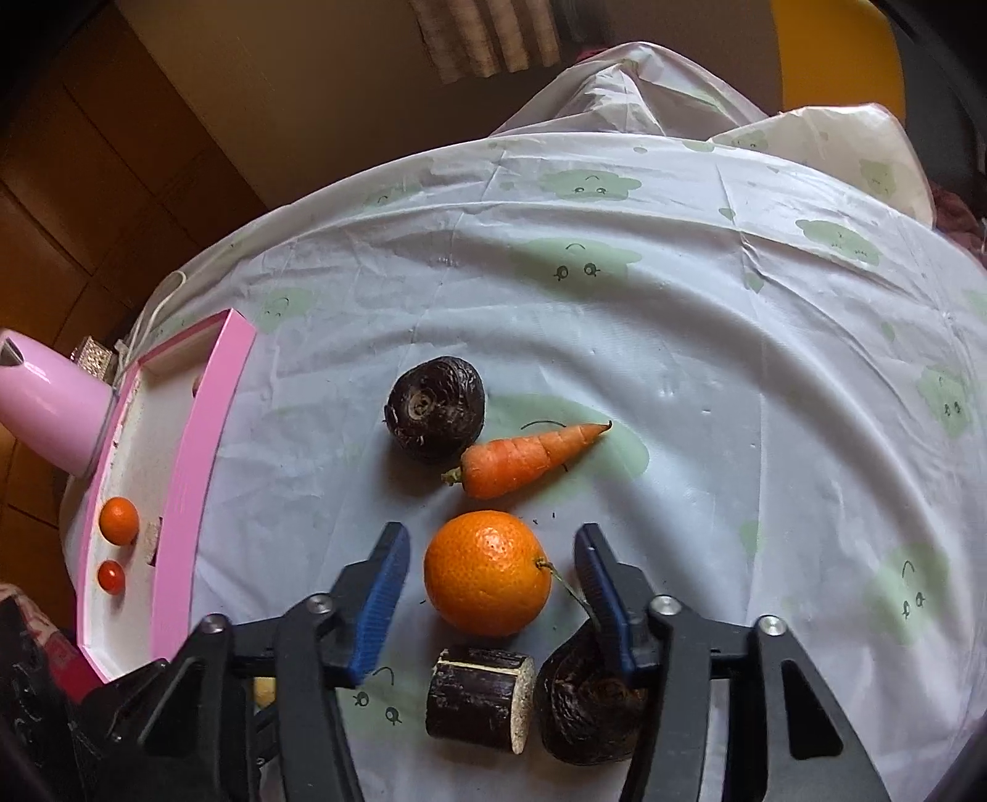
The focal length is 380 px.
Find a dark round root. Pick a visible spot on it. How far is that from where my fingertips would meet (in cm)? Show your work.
Where the fingertips would meet: pixel (493, 535), depth ≈ 12.9 cm
Dark round root: pixel (435, 407), depth ≈ 14.6 cm
Ahead = object depth − fingertip depth = 14.6 − 12.9 = 1.7 cm
Right of the fingertips ≈ -2.2 cm
Down from the fingertips ≈ -4.6 cm
Distance = √(ahead² + right² + down²) = √(1.7² + (-2.2)² + (-4.6)²) = 5.4 cm
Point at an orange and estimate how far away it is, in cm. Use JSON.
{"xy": [487, 572], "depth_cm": 10.0}
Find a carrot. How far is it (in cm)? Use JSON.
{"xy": [531, 454], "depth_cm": 13.4}
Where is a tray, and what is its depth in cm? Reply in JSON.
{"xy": [185, 469], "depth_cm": 17.4}
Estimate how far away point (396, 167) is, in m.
0.27
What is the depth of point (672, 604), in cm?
7.3
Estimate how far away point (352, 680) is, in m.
0.06
